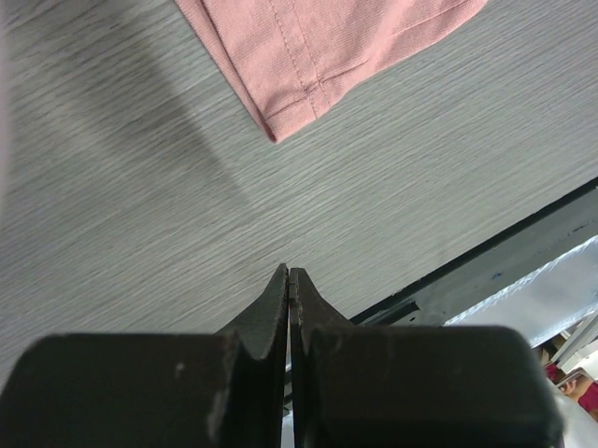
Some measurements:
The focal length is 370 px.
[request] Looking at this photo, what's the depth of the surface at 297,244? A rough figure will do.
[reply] 207 mm
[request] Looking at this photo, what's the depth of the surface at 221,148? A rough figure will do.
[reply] 146 mm
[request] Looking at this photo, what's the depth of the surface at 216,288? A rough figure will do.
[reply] 206 mm
